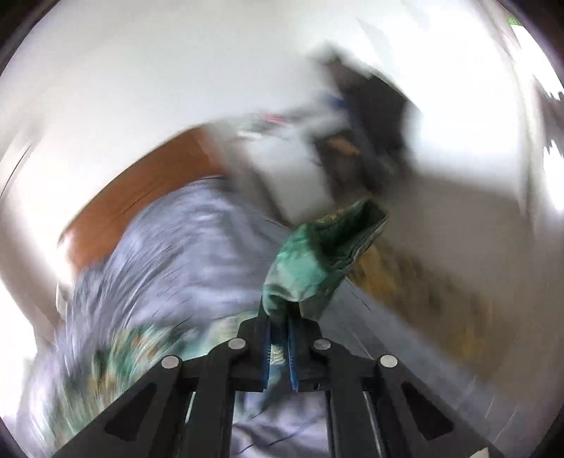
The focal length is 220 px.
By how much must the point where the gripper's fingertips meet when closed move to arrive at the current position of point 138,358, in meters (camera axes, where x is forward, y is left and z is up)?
(0.185, 0.275, -0.190)

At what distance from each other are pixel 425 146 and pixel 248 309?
6.165 feet

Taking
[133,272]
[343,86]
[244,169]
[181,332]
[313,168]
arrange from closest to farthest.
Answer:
[181,332] → [133,272] → [343,86] → [313,168] → [244,169]

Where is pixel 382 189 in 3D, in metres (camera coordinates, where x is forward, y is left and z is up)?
(1.424, -0.763, 0.395)

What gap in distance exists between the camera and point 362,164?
55.66 inches

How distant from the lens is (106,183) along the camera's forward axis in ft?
4.63

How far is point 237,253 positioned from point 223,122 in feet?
5.19

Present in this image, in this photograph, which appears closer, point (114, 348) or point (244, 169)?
point (114, 348)

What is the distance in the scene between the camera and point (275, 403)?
0.644 ft

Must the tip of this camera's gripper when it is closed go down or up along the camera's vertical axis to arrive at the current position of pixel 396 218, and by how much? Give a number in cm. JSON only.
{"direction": "up", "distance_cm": 19.6}

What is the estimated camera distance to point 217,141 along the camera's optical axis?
5.232ft

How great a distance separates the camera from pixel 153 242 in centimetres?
117.4

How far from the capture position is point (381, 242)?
1.14m

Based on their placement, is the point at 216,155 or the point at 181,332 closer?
the point at 181,332

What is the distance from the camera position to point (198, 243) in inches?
31.28

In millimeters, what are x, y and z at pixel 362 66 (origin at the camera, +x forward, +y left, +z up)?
(1377, -772, 1630)

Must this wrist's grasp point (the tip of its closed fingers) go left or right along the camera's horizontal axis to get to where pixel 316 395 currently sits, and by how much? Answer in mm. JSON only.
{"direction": "right", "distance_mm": 39}

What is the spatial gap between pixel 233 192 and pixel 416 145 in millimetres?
1570

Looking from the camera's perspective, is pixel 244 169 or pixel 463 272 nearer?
pixel 463 272

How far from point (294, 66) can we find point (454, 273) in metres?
2.23

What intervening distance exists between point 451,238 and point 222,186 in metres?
1.44

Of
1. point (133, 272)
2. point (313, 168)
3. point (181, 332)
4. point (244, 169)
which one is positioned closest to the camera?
point (181, 332)

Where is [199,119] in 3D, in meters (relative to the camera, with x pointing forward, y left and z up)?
(1.559, 0.685, 1.071)

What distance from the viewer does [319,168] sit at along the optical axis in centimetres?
161.1

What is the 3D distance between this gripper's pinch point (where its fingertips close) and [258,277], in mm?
283

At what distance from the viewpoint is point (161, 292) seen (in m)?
0.58

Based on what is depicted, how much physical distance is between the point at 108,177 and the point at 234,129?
1.23 m
